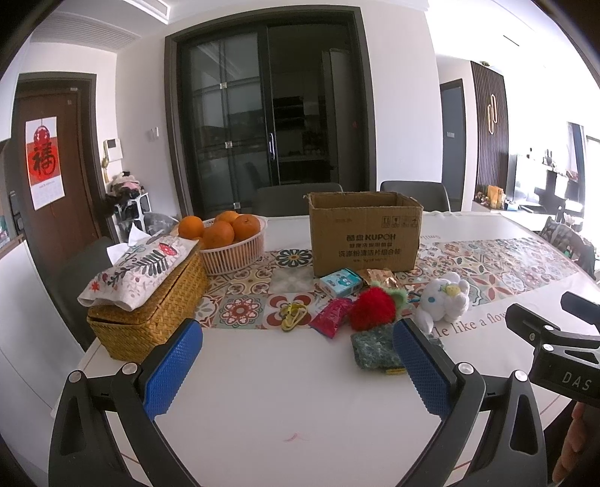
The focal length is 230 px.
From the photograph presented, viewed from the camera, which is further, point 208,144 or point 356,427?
point 208,144

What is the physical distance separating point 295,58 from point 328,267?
1.819 metres

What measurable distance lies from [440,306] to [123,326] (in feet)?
1.614

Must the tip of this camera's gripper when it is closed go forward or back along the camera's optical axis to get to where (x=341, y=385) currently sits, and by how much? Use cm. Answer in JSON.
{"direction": "forward", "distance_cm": 13.4}

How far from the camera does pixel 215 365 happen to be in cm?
30.2

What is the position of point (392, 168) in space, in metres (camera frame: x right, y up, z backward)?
(0.717, 0.651, -1.549)

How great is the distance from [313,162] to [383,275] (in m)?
1.592

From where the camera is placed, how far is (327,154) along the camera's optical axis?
1.764 meters

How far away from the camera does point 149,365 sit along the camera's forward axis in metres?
0.066

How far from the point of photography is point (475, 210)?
2289 millimetres

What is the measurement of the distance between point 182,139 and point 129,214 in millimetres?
759

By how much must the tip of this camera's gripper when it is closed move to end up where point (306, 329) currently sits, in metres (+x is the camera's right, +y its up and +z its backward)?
(0.015, -0.088, -0.233)

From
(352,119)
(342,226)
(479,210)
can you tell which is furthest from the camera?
(479,210)

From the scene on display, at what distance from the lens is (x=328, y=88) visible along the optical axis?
4.895ft

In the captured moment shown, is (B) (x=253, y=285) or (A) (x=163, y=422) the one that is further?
(B) (x=253, y=285)

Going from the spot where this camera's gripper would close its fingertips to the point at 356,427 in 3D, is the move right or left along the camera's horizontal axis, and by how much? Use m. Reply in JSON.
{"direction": "right", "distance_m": 0.068}

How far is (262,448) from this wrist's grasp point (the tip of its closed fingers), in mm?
197

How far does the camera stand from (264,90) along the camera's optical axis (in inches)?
54.81

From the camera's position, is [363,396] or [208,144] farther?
[208,144]

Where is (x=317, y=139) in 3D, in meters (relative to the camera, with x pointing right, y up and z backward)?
(0.160, 0.936, -1.704)

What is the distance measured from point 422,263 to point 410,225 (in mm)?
140

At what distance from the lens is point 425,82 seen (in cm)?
119.6

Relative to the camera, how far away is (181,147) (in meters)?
1.543

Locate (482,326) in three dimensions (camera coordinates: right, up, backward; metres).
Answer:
(0.333, -0.129, -0.301)

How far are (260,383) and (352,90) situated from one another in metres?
1.987

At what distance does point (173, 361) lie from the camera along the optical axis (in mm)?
76

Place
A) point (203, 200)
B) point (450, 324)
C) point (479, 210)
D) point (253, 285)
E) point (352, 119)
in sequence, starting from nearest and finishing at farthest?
point (450, 324)
point (253, 285)
point (352, 119)
point (203, 200)
point (479, 210)
